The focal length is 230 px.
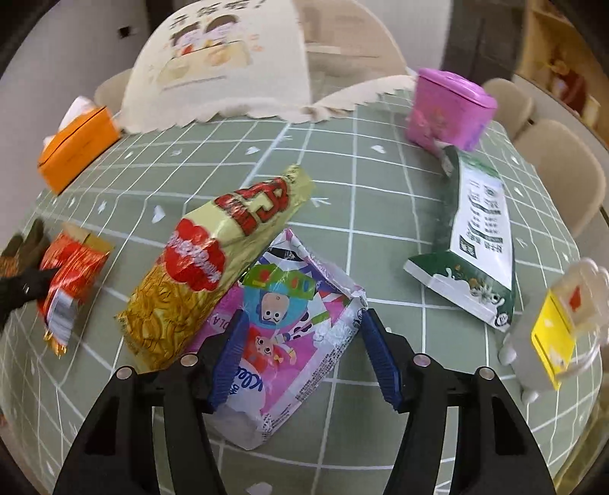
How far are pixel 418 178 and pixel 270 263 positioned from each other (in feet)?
0.515

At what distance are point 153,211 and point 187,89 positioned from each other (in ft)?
0.738

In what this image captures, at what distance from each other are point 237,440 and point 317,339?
68mm

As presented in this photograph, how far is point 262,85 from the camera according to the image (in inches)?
9.63

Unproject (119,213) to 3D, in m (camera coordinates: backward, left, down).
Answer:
(-0.172, 0.179, -0.040)

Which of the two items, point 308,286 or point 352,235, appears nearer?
point 308,286

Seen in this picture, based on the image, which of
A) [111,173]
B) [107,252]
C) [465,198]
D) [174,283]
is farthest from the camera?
[111,173]

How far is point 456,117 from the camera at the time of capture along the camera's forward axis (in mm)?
159

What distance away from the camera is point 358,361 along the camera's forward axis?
111 mm

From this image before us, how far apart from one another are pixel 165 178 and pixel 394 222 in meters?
0.211

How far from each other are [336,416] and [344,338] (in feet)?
0.136

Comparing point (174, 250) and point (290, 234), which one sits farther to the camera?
point (290, 234)

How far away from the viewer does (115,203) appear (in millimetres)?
180

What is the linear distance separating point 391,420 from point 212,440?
0.303 feet

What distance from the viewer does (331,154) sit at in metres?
0.206

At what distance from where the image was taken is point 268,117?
250 millimetres

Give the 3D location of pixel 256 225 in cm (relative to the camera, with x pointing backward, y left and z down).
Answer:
(-11.4, 2.4, -1.5)

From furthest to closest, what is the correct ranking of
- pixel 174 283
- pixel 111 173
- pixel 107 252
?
pixel 111 173 → pixel 107 252 → pixel 174 283

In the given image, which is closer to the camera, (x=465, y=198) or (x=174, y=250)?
(x=174, y=250)

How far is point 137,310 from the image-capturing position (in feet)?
0.274

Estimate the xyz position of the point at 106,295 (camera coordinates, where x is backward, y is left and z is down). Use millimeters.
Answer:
(-127, 148, 30)

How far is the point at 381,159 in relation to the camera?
0.204m

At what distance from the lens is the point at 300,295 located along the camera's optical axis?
122 mm
